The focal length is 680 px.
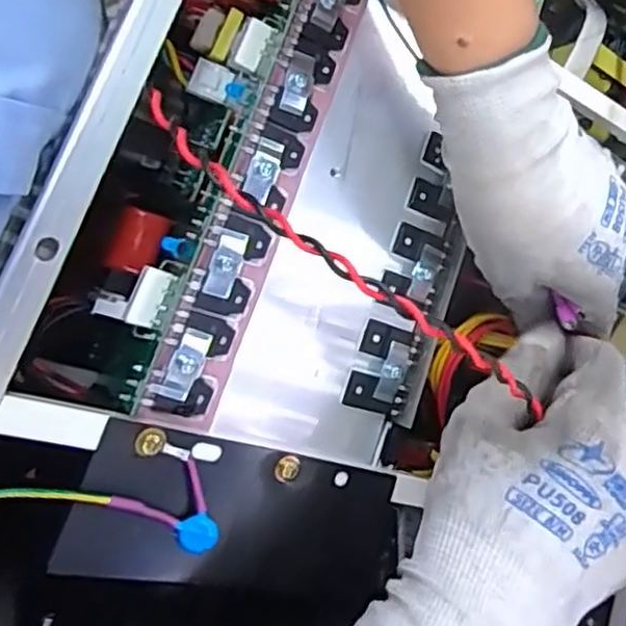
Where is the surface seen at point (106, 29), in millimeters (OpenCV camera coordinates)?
(-73, -108, 268)

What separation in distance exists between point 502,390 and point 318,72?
154 mm

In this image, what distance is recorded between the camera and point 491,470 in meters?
0.244

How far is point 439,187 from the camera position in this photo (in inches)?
12.23

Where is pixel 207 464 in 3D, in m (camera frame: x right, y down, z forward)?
(-0.034, 0.053, 0.280)

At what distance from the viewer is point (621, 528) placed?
237 mm

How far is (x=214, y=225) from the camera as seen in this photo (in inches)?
11.04

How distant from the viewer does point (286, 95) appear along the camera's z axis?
0.281 m

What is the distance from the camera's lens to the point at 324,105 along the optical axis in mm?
294

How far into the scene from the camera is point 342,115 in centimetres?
30.0

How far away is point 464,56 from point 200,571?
0.210 metres

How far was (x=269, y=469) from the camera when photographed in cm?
29.0

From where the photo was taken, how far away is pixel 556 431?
0.240 metres

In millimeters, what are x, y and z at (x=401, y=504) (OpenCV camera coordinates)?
(43, 82, 313)
